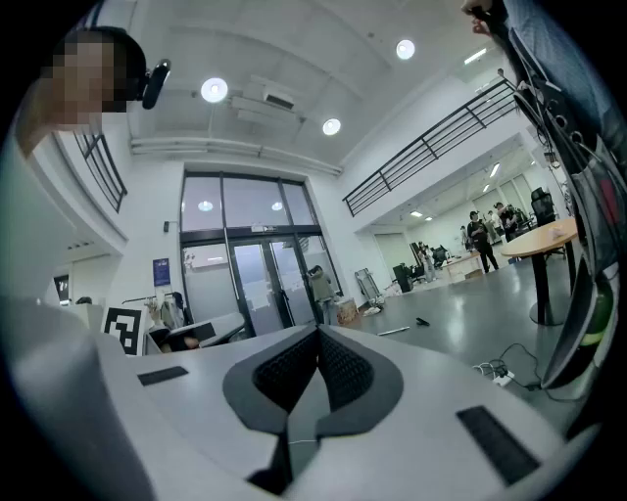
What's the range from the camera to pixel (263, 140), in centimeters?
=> About 397.0 centimeters.
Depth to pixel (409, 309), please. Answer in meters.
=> About 2.550 meters.
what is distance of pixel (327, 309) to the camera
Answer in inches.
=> About 121.3 inches.
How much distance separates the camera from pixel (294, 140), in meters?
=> About 4.410 meters.
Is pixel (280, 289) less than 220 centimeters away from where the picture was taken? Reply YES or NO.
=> NO.
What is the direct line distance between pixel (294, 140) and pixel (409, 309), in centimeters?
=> About 598.3 centimeters.
